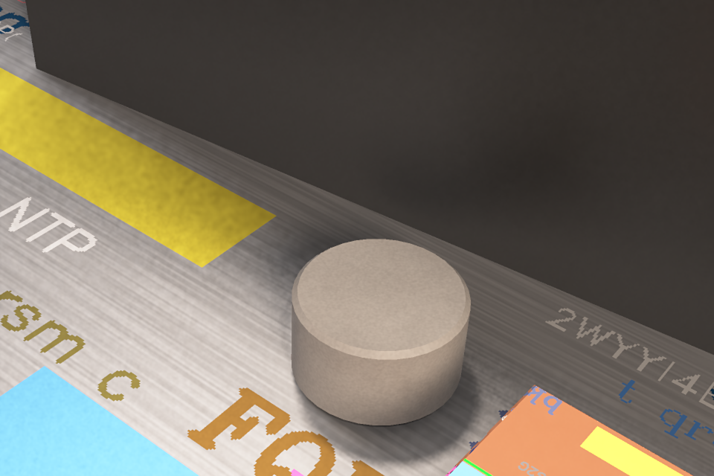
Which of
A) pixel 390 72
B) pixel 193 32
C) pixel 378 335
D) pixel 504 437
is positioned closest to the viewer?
pixel 504 437

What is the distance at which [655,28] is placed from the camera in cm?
24.6

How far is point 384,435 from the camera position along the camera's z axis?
0.26m

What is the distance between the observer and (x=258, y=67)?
0.32 meters

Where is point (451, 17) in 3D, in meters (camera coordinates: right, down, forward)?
(0.024, -0.055, 0.275)

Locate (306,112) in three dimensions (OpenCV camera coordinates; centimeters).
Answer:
(-1.5, -3.6, 32.0)

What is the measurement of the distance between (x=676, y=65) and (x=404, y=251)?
0.08m

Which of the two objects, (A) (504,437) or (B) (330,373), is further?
(B) (330,373)

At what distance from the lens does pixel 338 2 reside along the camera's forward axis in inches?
11.50

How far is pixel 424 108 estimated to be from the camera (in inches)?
11.60

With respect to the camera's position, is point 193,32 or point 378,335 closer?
point 378,335

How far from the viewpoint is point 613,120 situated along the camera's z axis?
10.41 inches

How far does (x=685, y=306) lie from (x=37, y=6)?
0.739 feet

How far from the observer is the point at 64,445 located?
0.25 metres

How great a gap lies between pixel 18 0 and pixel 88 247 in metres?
0.15

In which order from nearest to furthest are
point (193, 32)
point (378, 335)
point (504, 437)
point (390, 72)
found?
point (504, 437)
point (378, 335)
point (390, 72)
point (193, 32)

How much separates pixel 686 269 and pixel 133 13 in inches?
7.10

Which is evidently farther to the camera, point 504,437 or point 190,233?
point 190,233

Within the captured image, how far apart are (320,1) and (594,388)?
0.405 ft

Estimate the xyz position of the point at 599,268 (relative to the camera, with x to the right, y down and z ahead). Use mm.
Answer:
(64, 8, 290)

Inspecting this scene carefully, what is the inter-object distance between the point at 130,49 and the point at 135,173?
1.66 inches

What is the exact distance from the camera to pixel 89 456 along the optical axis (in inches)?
9.83

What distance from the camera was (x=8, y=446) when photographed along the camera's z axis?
0.823ft
